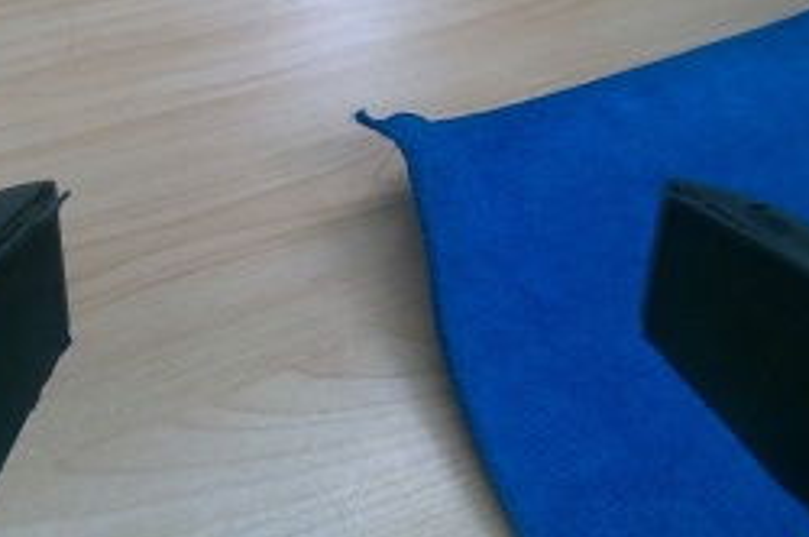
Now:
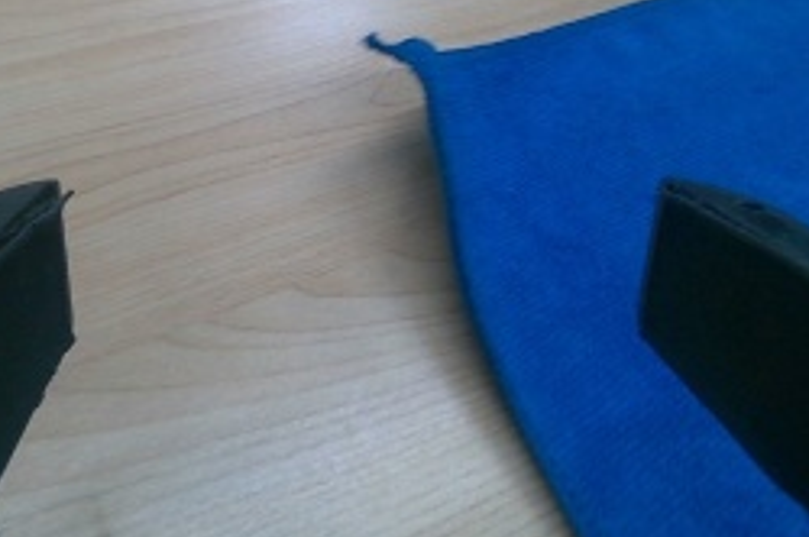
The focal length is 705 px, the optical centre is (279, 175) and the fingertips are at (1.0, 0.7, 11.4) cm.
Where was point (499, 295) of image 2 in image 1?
[480, 353]
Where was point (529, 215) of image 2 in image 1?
[517, 275]
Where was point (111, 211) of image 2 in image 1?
[124, 292]
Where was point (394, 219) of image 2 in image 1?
[394, 300]
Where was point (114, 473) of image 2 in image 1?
out of view
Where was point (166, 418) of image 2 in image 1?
[169, 500]
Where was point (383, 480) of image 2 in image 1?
out of view
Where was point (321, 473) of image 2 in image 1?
out of view
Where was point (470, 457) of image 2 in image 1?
out of view
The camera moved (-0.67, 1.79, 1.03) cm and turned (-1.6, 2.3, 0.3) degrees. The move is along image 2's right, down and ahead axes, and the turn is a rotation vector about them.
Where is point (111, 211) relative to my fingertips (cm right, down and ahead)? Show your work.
Match in image 1: (124, 292)
Lens distortion: small
Corrected for the turn = (124, 292) rotated by (1.6, -2.3, -0.3) degrees = (95, 274)
Shift in y = 274 − 211 = 63 px
Pixels from centre = 274 − 175 = 99 px
Depth = (focal length × move down − pixels from centre × move ahead) / shift = (705 × 1.79 − 99 × 1.03) / 63 = (1261.95 − 101.97) / 63 = 1159.98 / 63 = 18.4 cm
Right of the camera = (x − centre x) × depth / focal length = (111 − 279) × 18.4 / 705 = -4.4 cm
Down from the camera = (y − centre y) × depth / focal length = (211 − 175) × 18.4 / 705 = 0.9 cm
From the fingertips = (right, down, depth) − fingertips = (-4.4, 0.9, 18.4) − (1.0, 0.7, 11.4) = (-5.4, 0.2, 7.0) cm
Between the fingers? no
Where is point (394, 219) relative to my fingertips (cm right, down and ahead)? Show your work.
Match in image 1: (394, 300)
Lens distortion: small
Corrected for the turn = (394, 300) rotated by (1.6, -2.3, -0.3) degrees = (365, 279)
Shift in y = 279 − 219 = 60 px
Pixels from centre = 279 − 175 = 104 px
Depth = (focal length × move down − pixels from centre × move ahead) / shift = (705 × 1.79 − 104 × 1.03) / 60 = (1261.95 − 107.12) / 60 = 1154.83 / 60 = 19.2 cm
Right of the camera = (x − centre x) × depth / focal length = (394 − 279) × 19.2 / 705 = 3.1 cm
Down from the camera = (y − centre y) × depth / focal length = (219 − 175) × 19.2 / 705 = 1.2 cm
From the fingertips = (right, down, depth) − fingertips = (3.1, 1.2, 19.2) − (1.0, 0.7, 11.4) = (2.1, 0.5, 7.8) cm
Between the fingers? no
